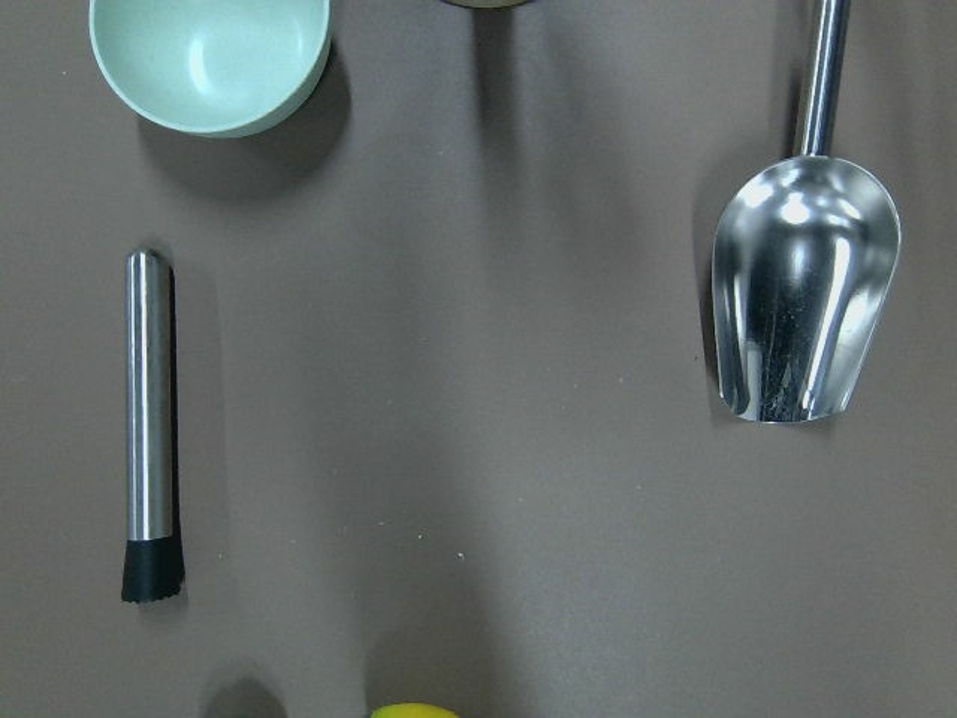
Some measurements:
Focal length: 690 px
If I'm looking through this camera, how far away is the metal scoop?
Roughly 14.9 inches

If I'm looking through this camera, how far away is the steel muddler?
Roughly 16.0 inches

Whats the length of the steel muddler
Roughly 8.0 inches

